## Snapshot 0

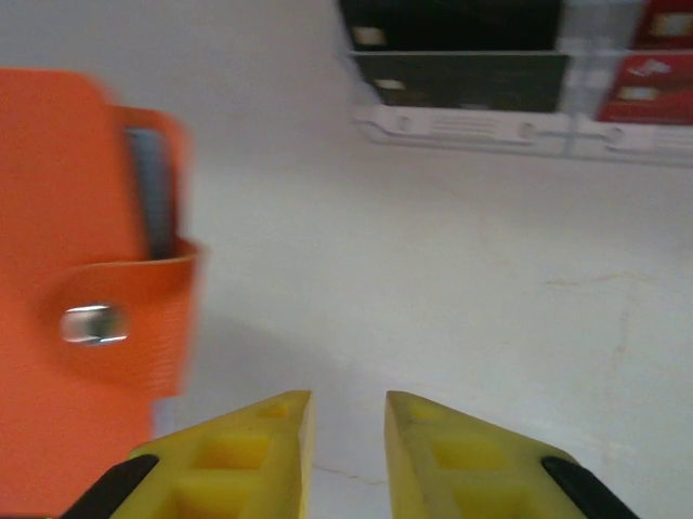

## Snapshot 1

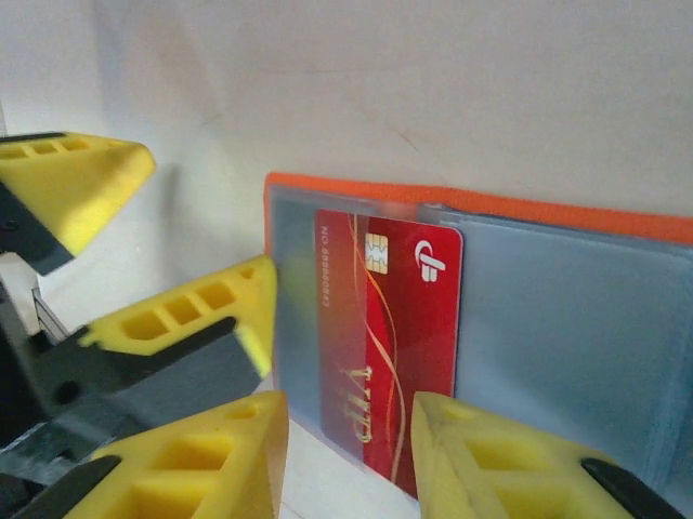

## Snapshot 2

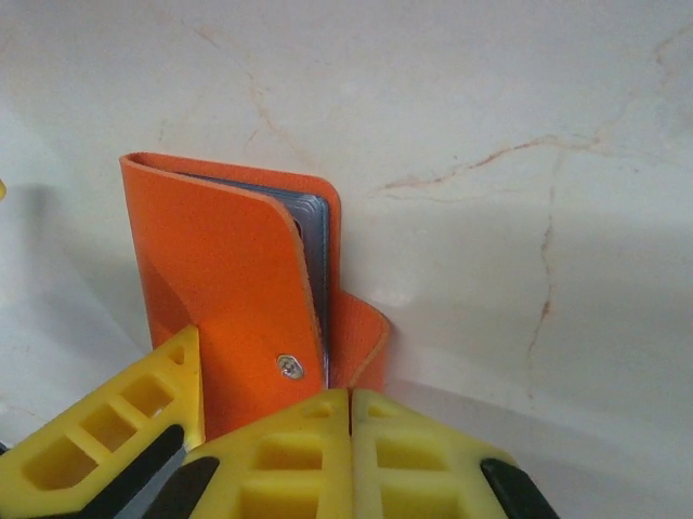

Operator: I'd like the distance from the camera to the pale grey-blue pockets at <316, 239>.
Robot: Its depth is about 0.106 m.
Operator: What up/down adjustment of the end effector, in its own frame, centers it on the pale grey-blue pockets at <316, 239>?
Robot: Target offset 0.029 m up.
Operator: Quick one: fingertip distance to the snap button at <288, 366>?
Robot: Estimated at 0.025 m.
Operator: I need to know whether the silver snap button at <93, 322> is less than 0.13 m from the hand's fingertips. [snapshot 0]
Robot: yes
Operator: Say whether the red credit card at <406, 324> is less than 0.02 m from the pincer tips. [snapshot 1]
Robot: no
